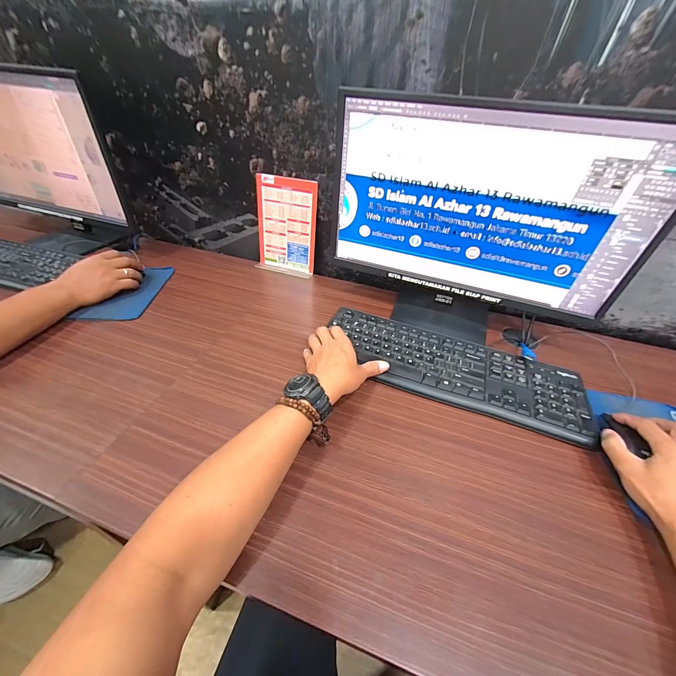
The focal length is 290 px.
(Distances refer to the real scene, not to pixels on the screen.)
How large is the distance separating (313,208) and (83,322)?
0.513 meters

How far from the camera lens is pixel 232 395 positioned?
0.440 metres

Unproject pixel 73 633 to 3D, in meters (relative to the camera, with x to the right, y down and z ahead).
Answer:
(-0.168, 0.188, 0.184)

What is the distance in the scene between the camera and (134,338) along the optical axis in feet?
1.675

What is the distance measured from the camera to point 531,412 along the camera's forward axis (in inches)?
16.64

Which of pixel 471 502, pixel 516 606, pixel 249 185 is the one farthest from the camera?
pixel 249 185

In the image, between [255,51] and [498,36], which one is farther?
[255,51]

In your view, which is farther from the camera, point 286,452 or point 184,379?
point 184,379

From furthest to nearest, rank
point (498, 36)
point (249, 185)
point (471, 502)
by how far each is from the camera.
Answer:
point (249, 185) > point (498, 36) > point (471, 502)

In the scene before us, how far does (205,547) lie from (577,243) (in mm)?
614

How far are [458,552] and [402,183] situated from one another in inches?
20.54

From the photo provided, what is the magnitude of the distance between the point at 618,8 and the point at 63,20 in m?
0.996

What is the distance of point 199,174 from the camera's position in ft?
2.335

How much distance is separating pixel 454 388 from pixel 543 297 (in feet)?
0.821

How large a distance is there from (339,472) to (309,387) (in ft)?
0.373

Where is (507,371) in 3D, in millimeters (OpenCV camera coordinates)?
(281, 56, 480)

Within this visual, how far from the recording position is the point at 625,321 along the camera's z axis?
612 mm

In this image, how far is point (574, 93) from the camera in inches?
17.24

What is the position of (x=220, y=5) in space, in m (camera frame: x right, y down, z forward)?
(-0.206, -0.582, 0.506)

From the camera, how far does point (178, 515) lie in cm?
24.7

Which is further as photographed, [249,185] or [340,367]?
[249,185]

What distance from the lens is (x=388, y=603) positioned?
10.62 inches

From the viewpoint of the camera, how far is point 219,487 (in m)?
0.265
